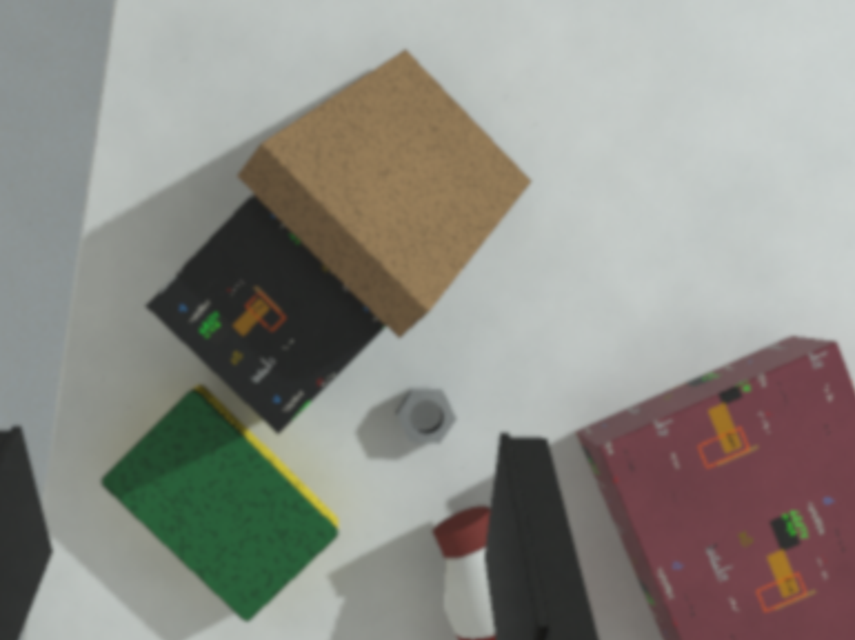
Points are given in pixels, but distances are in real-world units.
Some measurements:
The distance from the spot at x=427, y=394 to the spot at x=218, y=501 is 113 millimetres.
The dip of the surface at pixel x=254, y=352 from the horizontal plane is 0 degrees.
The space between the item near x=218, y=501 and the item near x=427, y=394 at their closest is 54 millimetres.
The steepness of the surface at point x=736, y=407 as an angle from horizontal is 0 degrees.
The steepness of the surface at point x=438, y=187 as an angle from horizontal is 53 degrees.
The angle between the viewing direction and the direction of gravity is 5 degrees.
